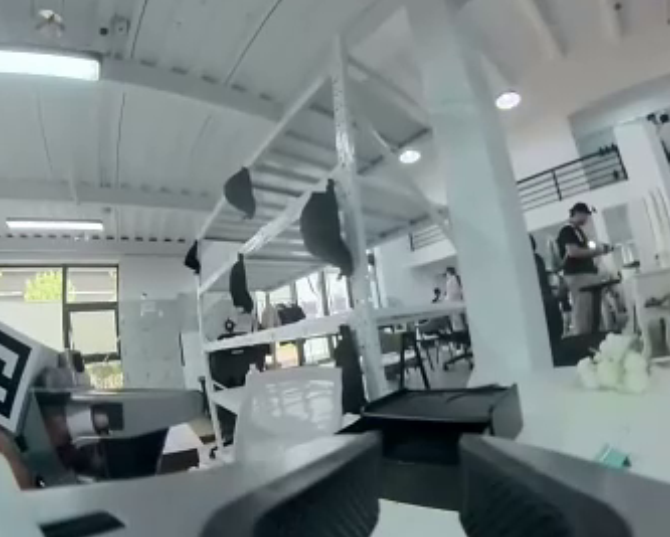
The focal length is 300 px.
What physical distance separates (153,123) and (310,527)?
3193mm

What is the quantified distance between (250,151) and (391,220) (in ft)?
7.51

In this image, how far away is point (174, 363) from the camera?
433.9 centimetres

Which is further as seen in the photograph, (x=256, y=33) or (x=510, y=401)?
(x=256, y=33)

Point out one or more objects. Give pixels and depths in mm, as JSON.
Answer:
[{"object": "box", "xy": [437, 419], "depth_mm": 390}]

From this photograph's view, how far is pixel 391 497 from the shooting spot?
0.31 meters

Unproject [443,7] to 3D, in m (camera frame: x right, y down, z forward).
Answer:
(0.428, -1.254, 1.124)

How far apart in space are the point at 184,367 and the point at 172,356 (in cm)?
23.0

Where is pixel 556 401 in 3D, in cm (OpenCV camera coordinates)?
(43.3, 27.2, 46.5)

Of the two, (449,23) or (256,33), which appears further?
(256,33)

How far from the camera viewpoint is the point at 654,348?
1.64 metres

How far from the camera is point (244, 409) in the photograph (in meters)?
0.94

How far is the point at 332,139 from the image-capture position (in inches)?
54.65

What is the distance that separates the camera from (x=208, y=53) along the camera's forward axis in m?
1.89

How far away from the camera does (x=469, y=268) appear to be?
99.2 centimetres

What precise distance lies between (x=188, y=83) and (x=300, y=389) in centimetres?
230.4

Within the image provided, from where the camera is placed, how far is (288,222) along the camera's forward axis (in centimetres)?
117.3

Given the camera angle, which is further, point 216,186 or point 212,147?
point 216,186
